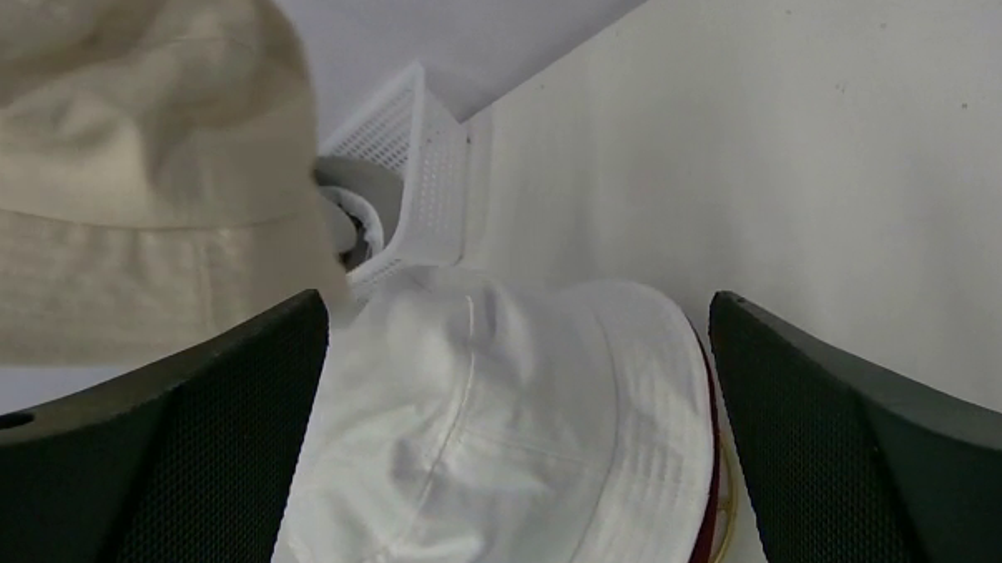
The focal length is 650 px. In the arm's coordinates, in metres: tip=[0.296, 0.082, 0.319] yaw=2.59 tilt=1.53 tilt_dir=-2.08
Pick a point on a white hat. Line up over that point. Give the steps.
White hat: pixel (509, 455)
Going straight down, the gripper lands at: (952, 505)
Error right in the image ≈ -0.109 m
Error up in the image ≈ 0.008 m
Image right, in the arm's axes = (cos(yaw), sin(yaw)) = (cos(2.59), sin(2.59)) = (-0.852, 0.524)
Image up, in the arm's axes = (-sin(yaw), cos(yaw)) = (-0.524, -0.852)
Move = error right × image right + error up × image up = -0.109 × (-0.852, 0.524) + 0.008 × (-0.524, -0.852) = (0.089, -0.064) m
Target = tip + move = (0.296, 0.082) + (0.089, -0.064) = (0.385, 0.018) m
Distance to move = √(0.089² + (-0.064)²) = 0.110 m
Lined up before moving (within 0.02 m)? 0.110 ≥ 0.02, so no
